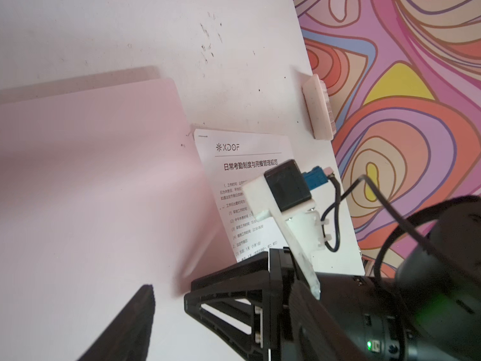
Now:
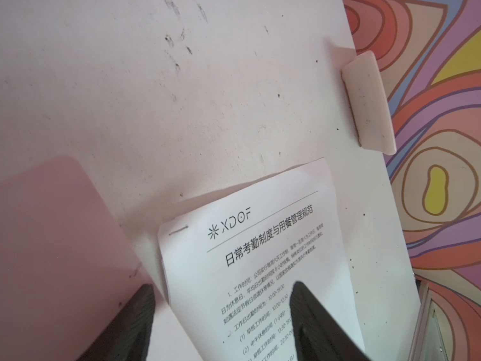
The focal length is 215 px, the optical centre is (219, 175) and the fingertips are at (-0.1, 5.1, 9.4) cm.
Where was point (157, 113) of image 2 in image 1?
[195, 80]
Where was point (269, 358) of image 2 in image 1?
[245, 234]
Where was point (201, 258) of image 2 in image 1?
[211, 157]
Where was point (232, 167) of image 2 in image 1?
[230, 120]
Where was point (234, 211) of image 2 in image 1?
[230, 142]
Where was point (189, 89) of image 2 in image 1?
[211, 73]
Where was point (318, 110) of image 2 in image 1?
[284, 106]
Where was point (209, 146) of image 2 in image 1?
[219, 104]
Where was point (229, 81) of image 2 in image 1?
[232, 75]
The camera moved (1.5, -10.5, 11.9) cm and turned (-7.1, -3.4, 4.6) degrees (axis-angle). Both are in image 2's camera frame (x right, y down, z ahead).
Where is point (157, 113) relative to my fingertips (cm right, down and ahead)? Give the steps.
Same point in image 1: (195, 80)
Lens distortion: small, but non-square pixels can throw off triangulation
Estimated depth ≈ 13.6 cm
Right of the camera ≈ -3.9 cm
Down from the camera ≈ -3.7 cm
Offset = (right, down, depth) − fingertips = (-3.9, -3.7, 13.6) − (-0.1, 5.1, 9.4) = (-3.8, -8.8, 4.2) cm
If I closed now, would that point be between the fingertips? no
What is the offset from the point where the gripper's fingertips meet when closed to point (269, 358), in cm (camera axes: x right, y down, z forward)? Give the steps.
Same point in image 1: (245, 234)
Lens distortion: small
With the camera's turn undone = (245, 234) rotated by (7.1, 3.4, -4.6) degrees = (261, 204)
Shift in y = 204 − 358 = -154 px
Pixels from centre = 204 − 175 = 29 px
Depth = (focal length × move down − pixels from centre × move ahead) ÷ shift = (215 × (-10.5) − 29 × 11.9) ÷ (-154) = (-2257.5 − 345.1) ÷ (-154) = -2602.6 ÷ (-154) = 16.9 cm
Right of the camera ≈ 3.9 cm
Down from the camera ≈ 13.5 cm
Offset = (right, down, depth) − fingertips = (3.9, 13.5, 16.9) − (-0.1, 5.1, 9.4) = (4.0, 8.4, 7.5) cm
If I closed now, would that point be between the fingertips? no
